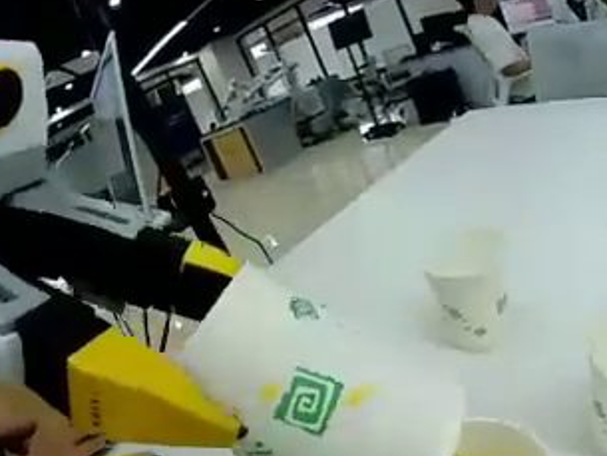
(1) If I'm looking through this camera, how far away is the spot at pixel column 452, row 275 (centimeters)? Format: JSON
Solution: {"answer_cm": 29.0}
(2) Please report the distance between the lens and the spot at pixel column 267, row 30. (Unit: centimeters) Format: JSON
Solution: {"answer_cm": 531.5}
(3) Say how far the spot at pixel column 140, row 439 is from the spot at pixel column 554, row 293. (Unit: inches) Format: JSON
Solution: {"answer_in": 14.5}
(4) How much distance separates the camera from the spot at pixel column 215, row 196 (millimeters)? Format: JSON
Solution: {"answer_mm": 4705}
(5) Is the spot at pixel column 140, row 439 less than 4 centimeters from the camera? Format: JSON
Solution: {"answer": false}
